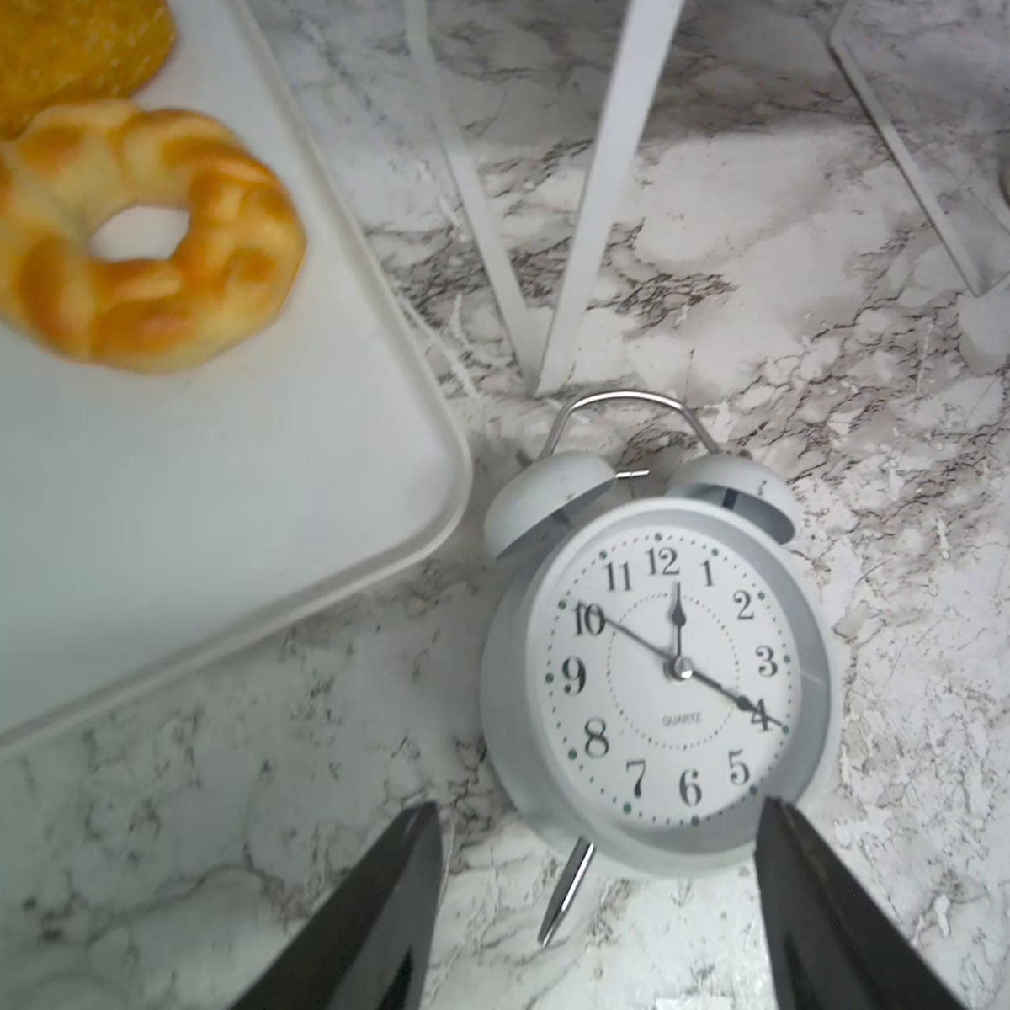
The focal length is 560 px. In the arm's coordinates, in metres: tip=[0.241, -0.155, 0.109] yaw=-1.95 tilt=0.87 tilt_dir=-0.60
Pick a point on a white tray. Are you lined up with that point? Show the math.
White tray: at (42, 528)
Going straight down, the gripper lands at: (518, 794)
Error right in the picture ≈ -0.148 m
Error up in the picture ≈ 0.071 m
Picture right, in the arm's axes = (cos(yaw), sin(yaw)) = (cos(-1.95), sin(-1.95)) = (-0.370, -0.929)
Picture up, in the arm's axes = (-sin(yaw), cos(yaw)) = (0.929, -0.370)
Move = error right * picture right + error up * picture up = -0.148 * (-0.370, -0.929) + 0.071 * (0.929, -0.370) = (0.121, 0.111) m
Target = tip + move = (0.241, -0.155) + (0.121, 0.111) = (0.362, -0.044) m
Length of the move = sqrt(0.121^2 + 0.111^2) = 0.164 m
Lined up (within 0.02 m)? 0.164 >= 0.02, so no
